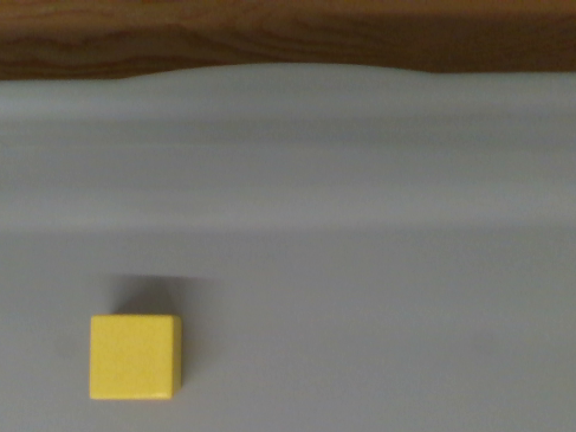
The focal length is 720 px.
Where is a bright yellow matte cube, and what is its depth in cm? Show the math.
Pixel: (136, 349)
Opposite edges: (135, 315), (135, 398)
Size in the image = 398 - 315 = 83 px
True size ≈ 4.3 cm
Depth = focal length · true size / size in the image = 720 · 4.3 / 83 = 37.3 cm
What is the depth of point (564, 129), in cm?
33.9
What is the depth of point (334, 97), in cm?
31.8
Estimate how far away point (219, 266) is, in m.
0.430
